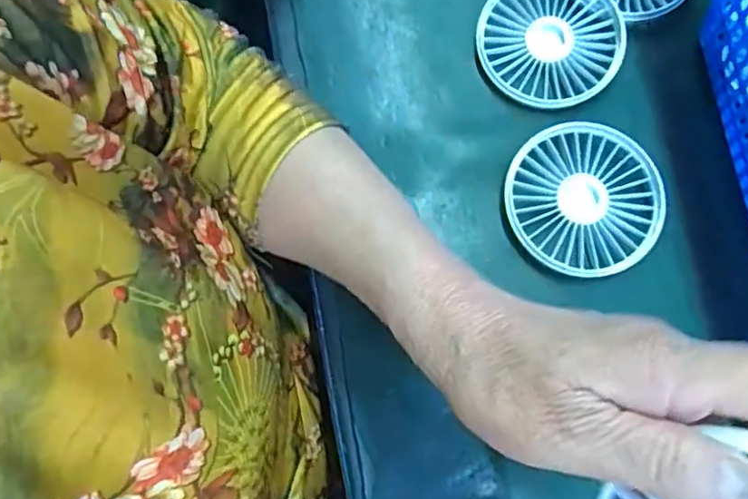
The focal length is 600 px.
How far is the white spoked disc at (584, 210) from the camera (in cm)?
34.9
